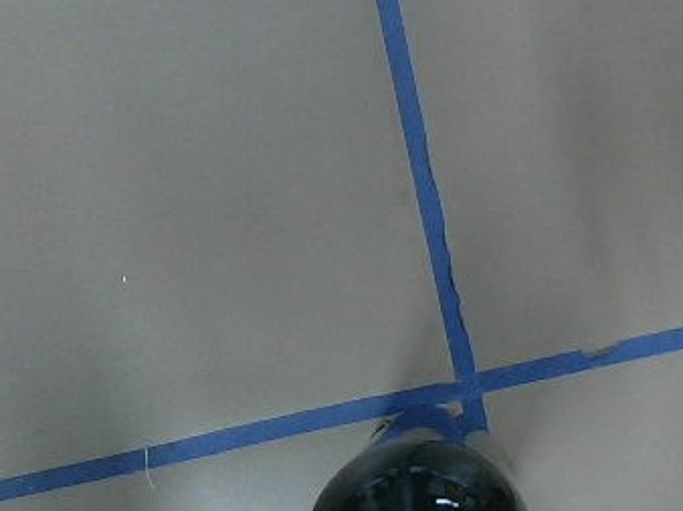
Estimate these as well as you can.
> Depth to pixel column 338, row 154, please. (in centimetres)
43.6 cm.
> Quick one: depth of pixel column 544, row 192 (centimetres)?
42.4 cm.
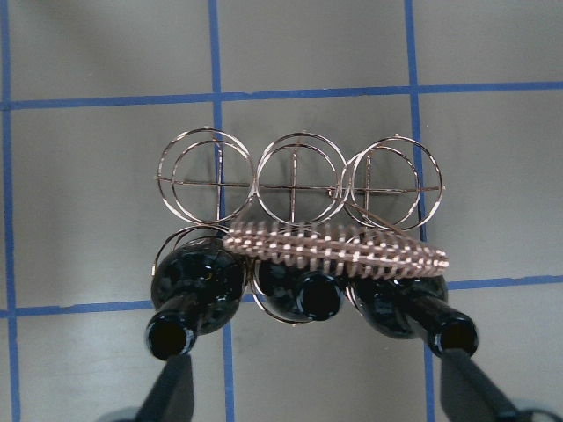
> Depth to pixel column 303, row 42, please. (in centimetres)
48.3 cm.
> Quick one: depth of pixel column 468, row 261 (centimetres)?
48.9 cm.
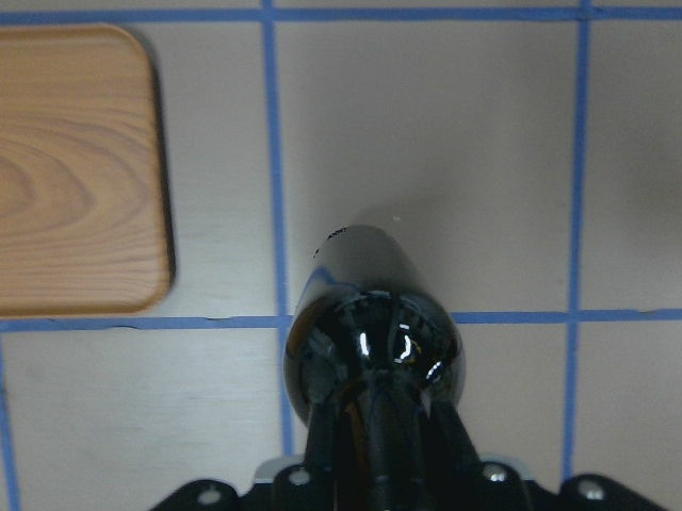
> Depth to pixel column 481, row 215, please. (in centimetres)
40.2 cm.
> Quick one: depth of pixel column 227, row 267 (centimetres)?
40.4 cm.
